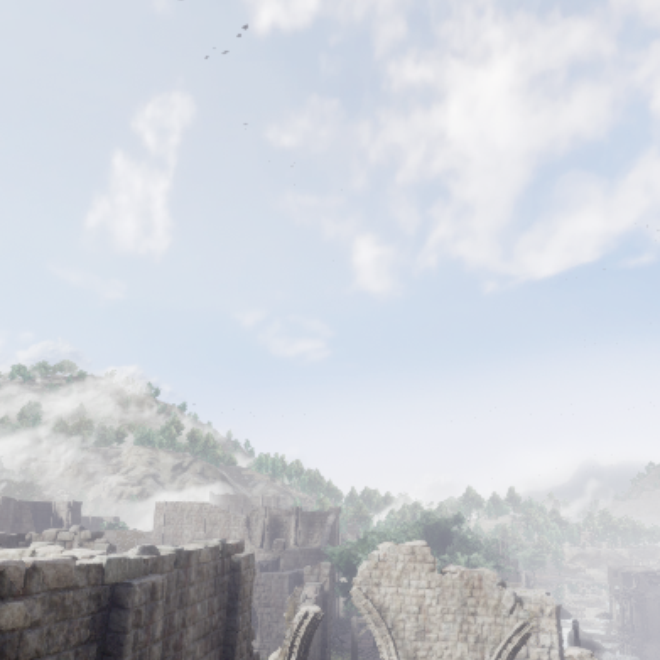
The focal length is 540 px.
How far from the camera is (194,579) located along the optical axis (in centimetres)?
1119

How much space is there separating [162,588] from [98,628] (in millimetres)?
1544

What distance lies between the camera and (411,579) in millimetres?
16527

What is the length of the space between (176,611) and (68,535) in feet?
36.7

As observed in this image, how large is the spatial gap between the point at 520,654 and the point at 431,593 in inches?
463

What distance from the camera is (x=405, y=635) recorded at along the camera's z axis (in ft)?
52.3

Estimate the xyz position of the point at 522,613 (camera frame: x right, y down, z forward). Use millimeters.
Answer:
(5762, 8782, 15674)

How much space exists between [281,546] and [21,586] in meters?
55.0

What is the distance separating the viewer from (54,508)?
65.5m

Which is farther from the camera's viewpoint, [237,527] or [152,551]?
[237,527]

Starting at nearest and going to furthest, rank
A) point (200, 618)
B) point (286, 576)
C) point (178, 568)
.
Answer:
point (178, 568) < point (200, 618) < point (286, 576)

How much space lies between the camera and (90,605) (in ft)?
24.9

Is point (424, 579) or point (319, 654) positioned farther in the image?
point (319, 654)

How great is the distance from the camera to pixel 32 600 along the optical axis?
6.43 metres

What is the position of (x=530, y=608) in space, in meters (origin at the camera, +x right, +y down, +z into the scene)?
(9.40, 13.49, 24.54)

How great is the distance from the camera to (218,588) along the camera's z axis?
12.5 metres

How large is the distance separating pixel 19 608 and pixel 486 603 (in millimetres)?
13995

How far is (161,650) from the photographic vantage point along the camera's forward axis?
29.4ft

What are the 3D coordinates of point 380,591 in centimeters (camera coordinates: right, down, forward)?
(159, 865, 1655)

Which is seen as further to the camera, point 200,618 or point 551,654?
point 551,654

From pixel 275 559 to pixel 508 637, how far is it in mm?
44237

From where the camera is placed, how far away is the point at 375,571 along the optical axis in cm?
1680

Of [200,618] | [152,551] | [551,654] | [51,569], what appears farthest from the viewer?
[551,654]
